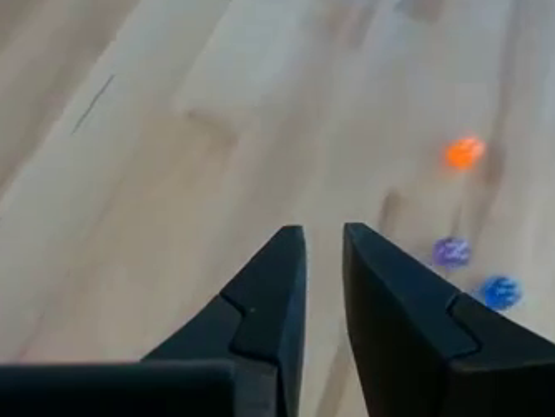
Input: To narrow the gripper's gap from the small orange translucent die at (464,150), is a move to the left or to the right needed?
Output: right
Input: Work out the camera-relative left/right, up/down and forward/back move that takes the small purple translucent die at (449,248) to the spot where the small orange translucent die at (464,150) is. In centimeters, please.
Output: right: 1.8, up: 5.5 and forward: 3.0
